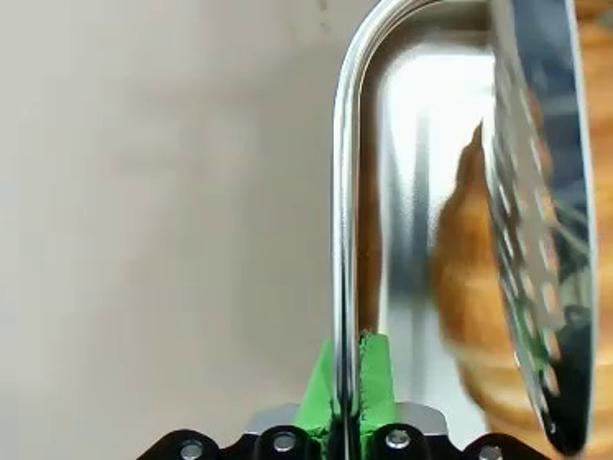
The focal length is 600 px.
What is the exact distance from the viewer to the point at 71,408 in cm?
35.0

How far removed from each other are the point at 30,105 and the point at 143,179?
0.280ft

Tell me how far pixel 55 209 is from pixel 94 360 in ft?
0.30

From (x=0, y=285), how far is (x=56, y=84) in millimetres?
127

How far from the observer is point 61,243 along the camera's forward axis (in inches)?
13.14

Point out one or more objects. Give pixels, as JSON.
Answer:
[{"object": "steel container", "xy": [352, 125]}]

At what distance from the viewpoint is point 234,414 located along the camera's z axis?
0.34 m

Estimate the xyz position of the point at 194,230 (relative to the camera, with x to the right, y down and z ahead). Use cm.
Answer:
(-6.2, 0.1, 32.9)

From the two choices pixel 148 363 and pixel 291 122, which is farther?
pixel 148 363

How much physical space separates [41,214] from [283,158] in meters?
0.15

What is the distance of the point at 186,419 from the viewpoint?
346 millimetres

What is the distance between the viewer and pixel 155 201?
0.33 meters

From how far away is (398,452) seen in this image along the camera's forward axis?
10.4 cm

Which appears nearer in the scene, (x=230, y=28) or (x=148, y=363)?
(x=230, y=28)

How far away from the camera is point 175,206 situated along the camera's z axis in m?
0.33

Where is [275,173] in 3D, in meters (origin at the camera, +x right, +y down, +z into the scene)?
(-0.017, -0.030, 0.322)

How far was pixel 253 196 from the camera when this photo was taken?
0.32m
